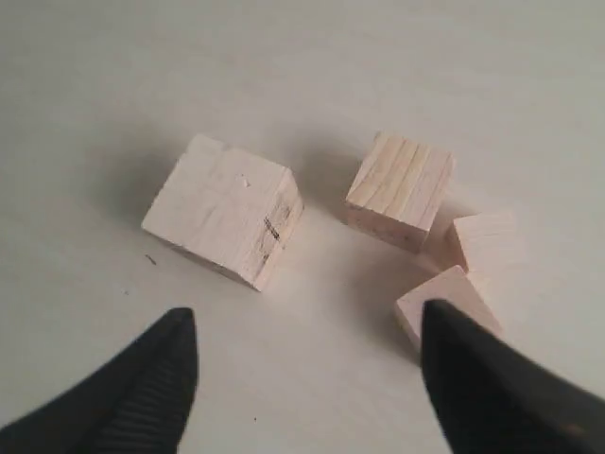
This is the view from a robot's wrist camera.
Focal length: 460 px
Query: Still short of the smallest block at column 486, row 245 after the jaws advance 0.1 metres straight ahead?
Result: yes
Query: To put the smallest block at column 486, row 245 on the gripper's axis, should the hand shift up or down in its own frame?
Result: down
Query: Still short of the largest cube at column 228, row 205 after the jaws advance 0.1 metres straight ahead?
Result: yes
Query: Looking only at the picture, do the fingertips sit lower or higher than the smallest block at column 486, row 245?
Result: lower
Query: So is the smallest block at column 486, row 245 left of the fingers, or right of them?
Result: right
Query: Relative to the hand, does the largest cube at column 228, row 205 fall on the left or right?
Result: left
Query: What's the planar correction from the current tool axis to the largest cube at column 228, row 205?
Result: left 0.049 metres, down 0.036 metres
